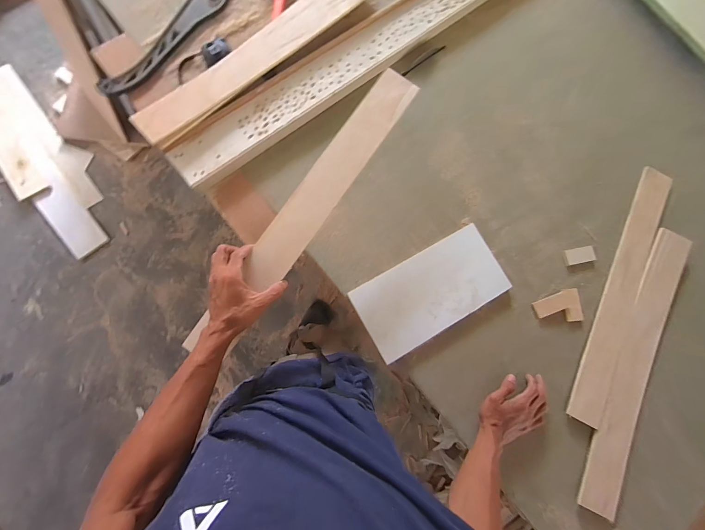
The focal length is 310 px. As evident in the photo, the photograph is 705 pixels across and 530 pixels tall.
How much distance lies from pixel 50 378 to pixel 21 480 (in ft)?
1.252

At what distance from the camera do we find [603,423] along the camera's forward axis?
0.649 m

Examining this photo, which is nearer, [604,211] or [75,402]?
[604,211]

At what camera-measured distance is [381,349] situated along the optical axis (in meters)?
0.620

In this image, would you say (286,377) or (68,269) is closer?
(286,377)

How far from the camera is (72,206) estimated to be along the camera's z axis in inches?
54.54

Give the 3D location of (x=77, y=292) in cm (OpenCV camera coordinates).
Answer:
(-118.8, 11.7, 133.8)

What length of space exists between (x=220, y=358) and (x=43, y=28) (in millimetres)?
2141

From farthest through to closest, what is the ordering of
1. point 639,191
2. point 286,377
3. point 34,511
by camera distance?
point 34,511 > point 639,191 > point 286,377

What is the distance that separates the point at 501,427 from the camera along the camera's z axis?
591 millimetres

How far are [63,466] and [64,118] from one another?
1.504 metres

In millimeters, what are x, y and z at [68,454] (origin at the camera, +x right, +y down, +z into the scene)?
(-1122, 749, 1225)

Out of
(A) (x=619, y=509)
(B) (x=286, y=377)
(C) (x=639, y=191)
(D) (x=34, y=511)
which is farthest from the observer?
(D) (x=34, y=511)

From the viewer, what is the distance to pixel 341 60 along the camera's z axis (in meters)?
0.717

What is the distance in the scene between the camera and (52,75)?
1497 mm

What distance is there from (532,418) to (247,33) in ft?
3.363

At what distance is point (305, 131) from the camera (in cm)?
69.3

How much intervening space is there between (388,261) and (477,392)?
333 mm

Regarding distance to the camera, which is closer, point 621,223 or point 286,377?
point 286,377

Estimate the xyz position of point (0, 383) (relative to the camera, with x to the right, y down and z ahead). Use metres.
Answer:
(-1.412, 0.474, 1.242)

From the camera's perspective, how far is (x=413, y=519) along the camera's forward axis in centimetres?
25.6

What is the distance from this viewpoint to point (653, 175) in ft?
2.447

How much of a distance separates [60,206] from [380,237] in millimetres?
1542
